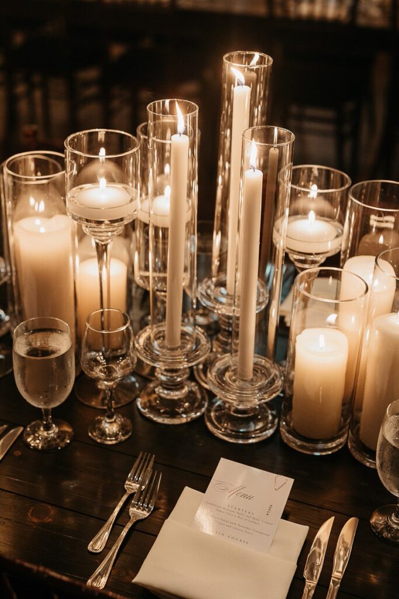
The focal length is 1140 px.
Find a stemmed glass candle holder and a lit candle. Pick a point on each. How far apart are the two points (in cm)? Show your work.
Stemmed glass candle holder: at (228, 174), depth ≈ 148.0 cm
Lit candle: at (176, 231), depth ≈ 136.3 cm
Difference in the image plane ≈ 10.5 cm
Depth difference = 148.0 - 136.3 = 11.7 cm
Straight-line distance = sqrt(difference in the image plane^2 + depth difference^2) = sqrt(10.5^2 + 11.7^2) = 15.7 cm
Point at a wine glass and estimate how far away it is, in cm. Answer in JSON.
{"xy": [108, 367], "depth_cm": 135.3}
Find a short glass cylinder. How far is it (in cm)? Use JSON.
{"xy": [323, 358], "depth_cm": 135.1}
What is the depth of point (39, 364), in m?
1.307
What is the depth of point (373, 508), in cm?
130.9
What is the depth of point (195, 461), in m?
1.363
